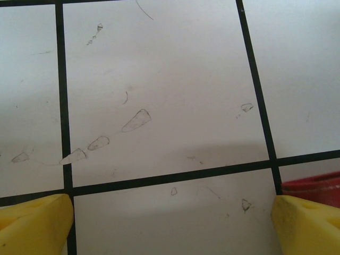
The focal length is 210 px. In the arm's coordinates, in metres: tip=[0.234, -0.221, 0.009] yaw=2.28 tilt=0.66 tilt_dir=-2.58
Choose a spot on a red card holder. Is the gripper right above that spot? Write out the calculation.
Red card holder: at (314, 187)
Spot straight below the gripper: (170, 203)
Gap right in the picture: about 0.060 m
Gap up in the picture: about 0.008 m
Picture right, in the arm's axes = (cos(yaw), sin(yaw)) = (cos(2.28), sin(2.28)) = (-0.651, 0.759)
Picture up, in the arm's axes = (-sin(yaw), cos(yaw)) = (-0.759, -0.651)
Move = gap right * picture right + gap up * picture up = 0.060 * (-0.651, 0.759) + 0.008 * (-0.759, -0.651) = (-0.045, 0.040) m
Target = tip + move = (0.234, -0.221) + (-0.045, 0.040) = (0.189, -0.181) m
Length of the move = sqrt((-0.045)^2 + 0.040^2) = 0.060 m
Lined up (within 0.02 m)? 0.060 >= 0.02, so no
